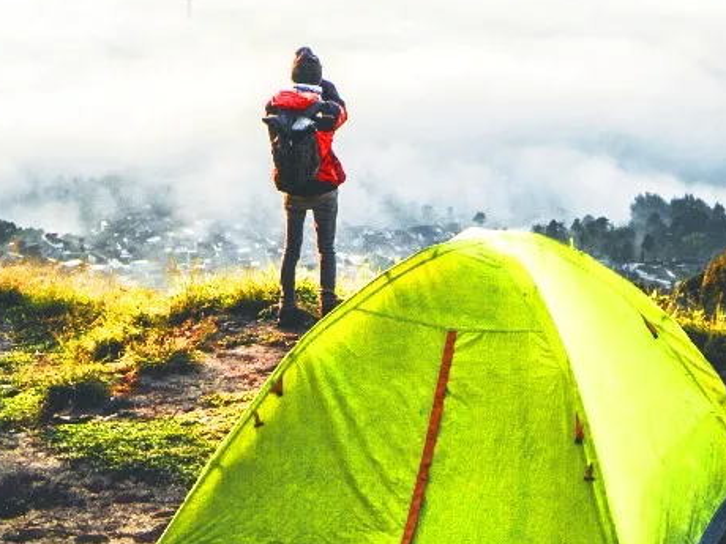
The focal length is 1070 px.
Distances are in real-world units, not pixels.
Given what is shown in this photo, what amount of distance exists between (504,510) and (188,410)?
409 cm

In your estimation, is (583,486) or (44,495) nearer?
(583,486)

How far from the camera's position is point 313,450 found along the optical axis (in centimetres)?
630

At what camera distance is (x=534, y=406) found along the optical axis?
19.5ft

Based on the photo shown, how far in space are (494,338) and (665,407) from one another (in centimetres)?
136

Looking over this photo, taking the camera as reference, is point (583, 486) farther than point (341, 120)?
No

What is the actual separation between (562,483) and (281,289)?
6.08 metres

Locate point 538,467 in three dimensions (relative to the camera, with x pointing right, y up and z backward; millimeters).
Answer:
(938, -1047, -5807)

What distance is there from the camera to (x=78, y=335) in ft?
37.1

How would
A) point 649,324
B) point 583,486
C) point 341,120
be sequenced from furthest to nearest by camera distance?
1. point 341,120
2. point 649,324
3. point 583,486

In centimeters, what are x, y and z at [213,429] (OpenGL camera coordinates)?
(-121, -128, -867)

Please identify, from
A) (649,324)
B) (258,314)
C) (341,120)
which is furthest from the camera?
(258,314)

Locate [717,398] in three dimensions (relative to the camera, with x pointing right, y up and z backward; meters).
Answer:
(2.43, -0.87, -7.53)

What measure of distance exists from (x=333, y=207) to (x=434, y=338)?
4607 mm

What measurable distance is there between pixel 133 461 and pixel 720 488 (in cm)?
414

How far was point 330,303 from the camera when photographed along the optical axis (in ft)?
36.8

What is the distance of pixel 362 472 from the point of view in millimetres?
6101

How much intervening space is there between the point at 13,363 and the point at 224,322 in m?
2.32

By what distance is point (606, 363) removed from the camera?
636 cm

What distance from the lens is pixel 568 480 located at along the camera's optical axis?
226 inches

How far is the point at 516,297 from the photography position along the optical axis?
6178mm

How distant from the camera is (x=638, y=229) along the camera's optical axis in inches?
2986

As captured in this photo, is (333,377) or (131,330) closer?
(333,377)
